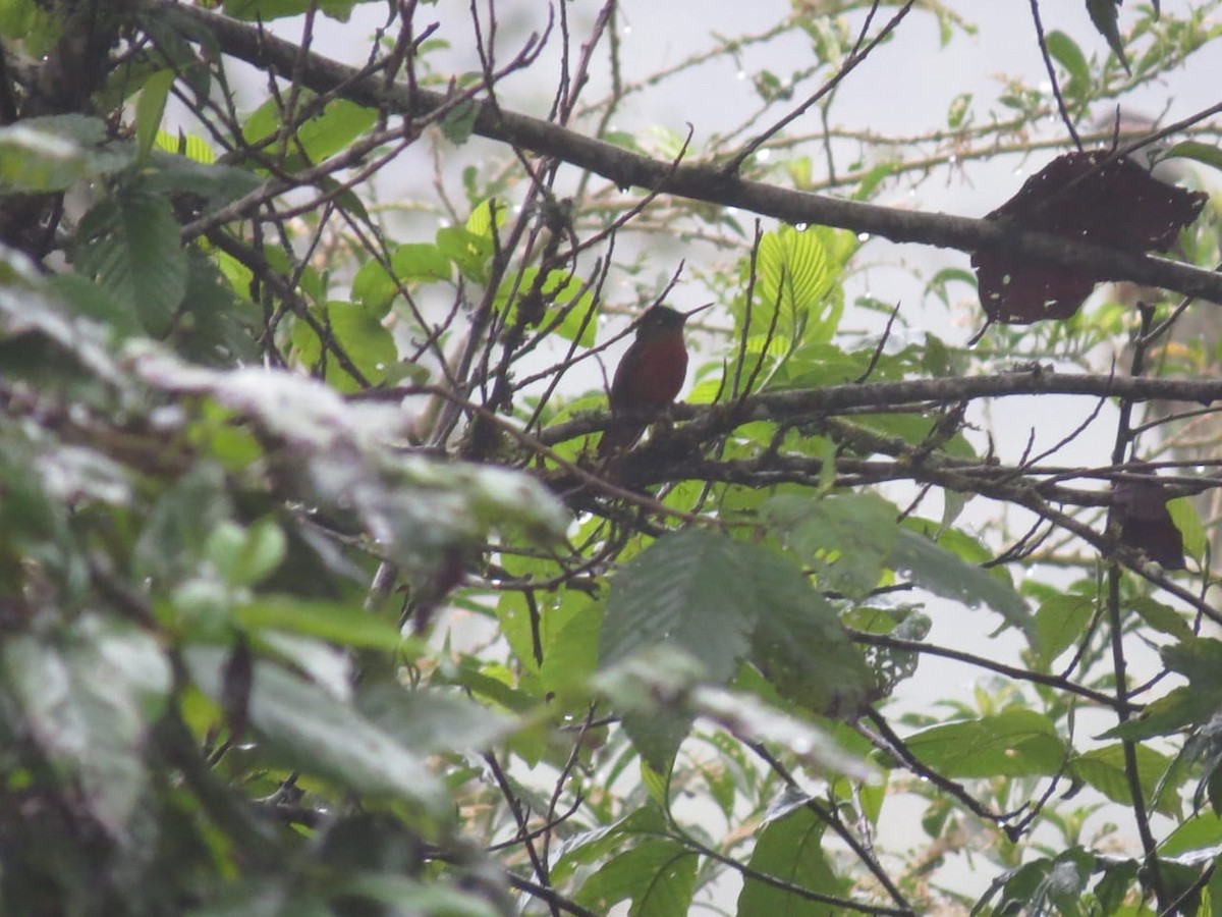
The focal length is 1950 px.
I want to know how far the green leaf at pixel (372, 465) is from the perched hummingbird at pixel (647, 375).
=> 63.4 centimeters.
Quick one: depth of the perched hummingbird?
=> 113.9 centimeters.
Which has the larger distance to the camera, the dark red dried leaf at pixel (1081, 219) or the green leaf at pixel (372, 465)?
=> The dark red dried leaf.
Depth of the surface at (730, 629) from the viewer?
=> 62.5 centimeters.
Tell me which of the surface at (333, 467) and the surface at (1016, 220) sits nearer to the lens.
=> The surface at (333, 467).
